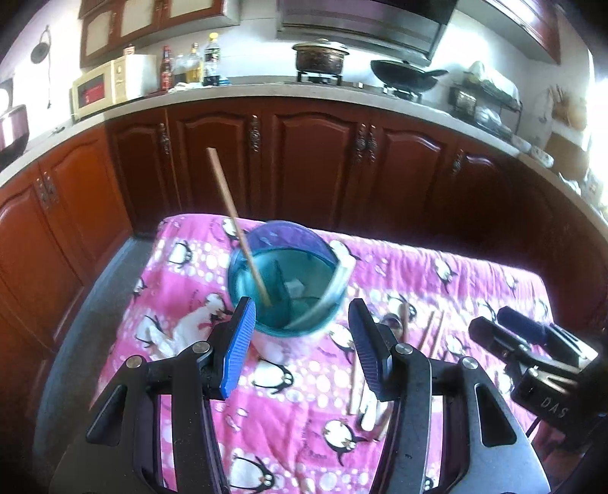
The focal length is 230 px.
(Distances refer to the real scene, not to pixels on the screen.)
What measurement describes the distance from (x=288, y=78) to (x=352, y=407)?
1.367 m

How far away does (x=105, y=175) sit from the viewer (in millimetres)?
799

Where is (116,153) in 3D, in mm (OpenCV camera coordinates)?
(-887, -458, 802)

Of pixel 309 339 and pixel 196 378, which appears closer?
pixel 196 378

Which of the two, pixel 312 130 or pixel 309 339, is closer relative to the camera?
pixel 309 339

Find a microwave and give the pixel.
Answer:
[110, 87]

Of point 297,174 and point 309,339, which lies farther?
point 297,174

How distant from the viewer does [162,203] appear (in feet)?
3.264

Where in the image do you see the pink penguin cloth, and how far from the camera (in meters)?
[437, 289], 0.355 meters

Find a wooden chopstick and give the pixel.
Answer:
[237,224]

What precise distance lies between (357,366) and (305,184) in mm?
773

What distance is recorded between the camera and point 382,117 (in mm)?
720

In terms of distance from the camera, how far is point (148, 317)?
285 millimetres

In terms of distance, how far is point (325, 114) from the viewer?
733 millimetres

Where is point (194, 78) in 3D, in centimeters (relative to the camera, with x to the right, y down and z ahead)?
(-50.7, -81.1, 81.4)

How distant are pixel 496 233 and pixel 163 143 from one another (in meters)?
1.703

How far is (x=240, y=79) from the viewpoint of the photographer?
1024 mm

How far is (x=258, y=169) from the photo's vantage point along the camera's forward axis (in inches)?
34.84

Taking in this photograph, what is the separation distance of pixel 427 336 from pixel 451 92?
1.489m

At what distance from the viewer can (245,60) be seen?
987mm
